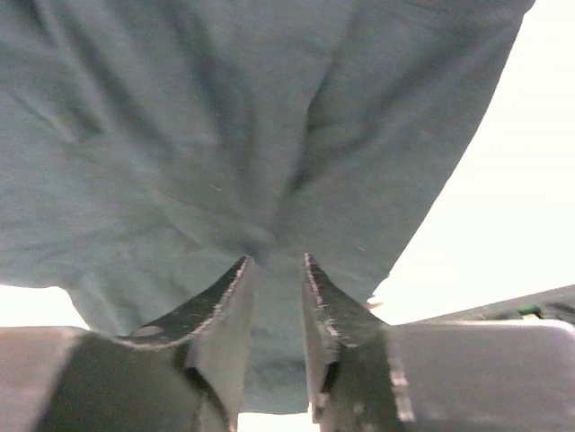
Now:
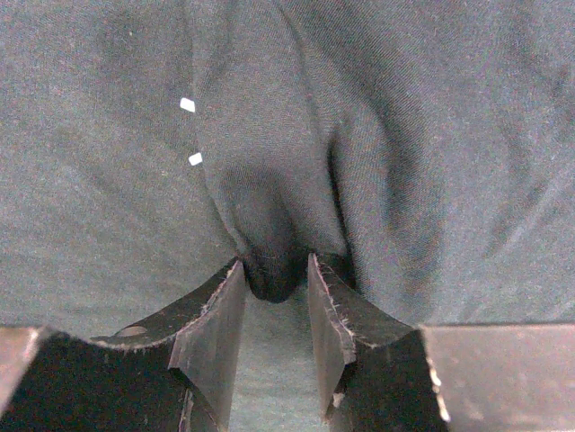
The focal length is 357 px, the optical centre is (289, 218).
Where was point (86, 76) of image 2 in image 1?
out of view
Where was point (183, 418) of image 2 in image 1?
on the gripper
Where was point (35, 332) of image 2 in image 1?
on the gripper
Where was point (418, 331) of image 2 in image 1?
on the gripper
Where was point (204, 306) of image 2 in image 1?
on the gripper
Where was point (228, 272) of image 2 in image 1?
on the gripper
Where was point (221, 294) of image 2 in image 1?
on the gripper
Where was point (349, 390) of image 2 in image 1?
on the gripper
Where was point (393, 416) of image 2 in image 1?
on the gripper
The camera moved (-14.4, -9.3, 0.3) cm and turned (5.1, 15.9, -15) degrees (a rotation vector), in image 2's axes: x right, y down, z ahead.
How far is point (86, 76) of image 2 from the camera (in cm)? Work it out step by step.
In image 1: out of view, so can't triangulate
Depth by eye ~ 12.1 cm
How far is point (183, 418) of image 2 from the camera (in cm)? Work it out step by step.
In image 1: it moves with the camera, so can't triangulate
Depth by eye ~ 6.7 cm
